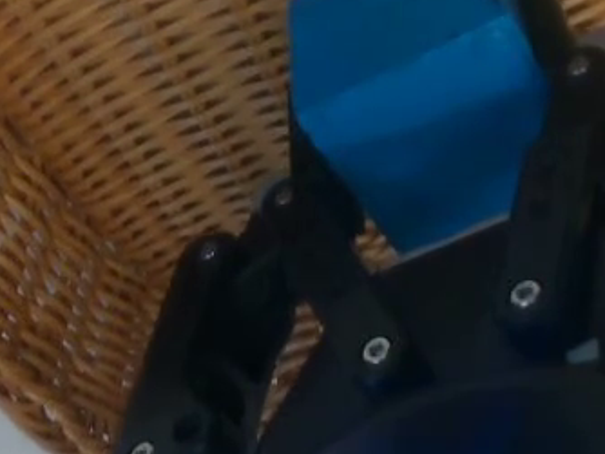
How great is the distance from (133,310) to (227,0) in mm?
110

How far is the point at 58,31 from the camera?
0.294 meters

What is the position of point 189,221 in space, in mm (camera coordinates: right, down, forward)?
(-35, -2, 336)

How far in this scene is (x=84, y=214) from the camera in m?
0.337

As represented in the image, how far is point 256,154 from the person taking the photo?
1.052ft

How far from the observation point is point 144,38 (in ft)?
0.963

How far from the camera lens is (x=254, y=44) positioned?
295 millimetres

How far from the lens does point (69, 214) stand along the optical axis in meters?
0.333

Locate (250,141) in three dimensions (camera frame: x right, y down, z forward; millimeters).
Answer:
(-15, -25, 317)

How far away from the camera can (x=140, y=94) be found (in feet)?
1.006

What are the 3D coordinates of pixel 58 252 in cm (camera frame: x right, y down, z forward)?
(-7.3, 0.8, 32.8)

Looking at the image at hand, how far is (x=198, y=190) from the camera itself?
32.8cm

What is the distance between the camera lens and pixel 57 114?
31.2 centimetres

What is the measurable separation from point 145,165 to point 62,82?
3.4 centimetres
